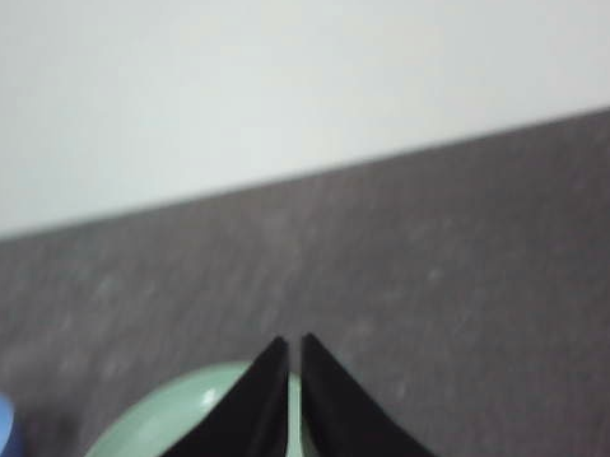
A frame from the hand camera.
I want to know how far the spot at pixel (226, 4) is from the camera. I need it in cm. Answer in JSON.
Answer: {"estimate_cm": 70}
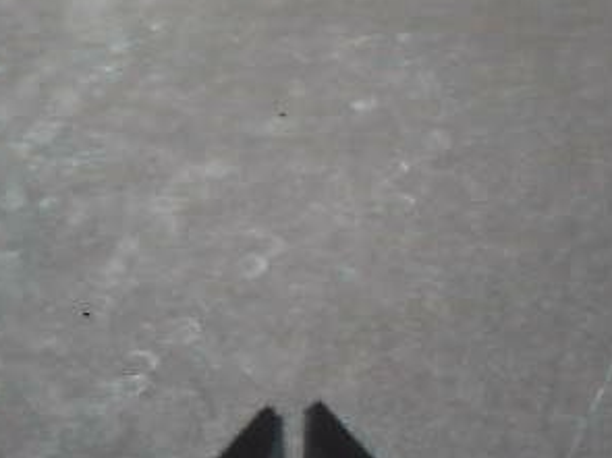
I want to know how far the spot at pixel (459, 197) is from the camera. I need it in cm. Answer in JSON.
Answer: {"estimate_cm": 39}
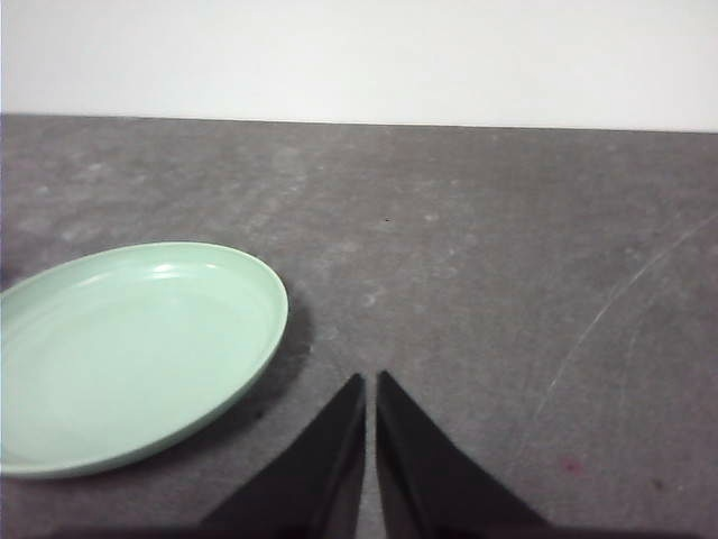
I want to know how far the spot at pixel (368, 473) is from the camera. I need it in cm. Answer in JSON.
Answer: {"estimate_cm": 24}
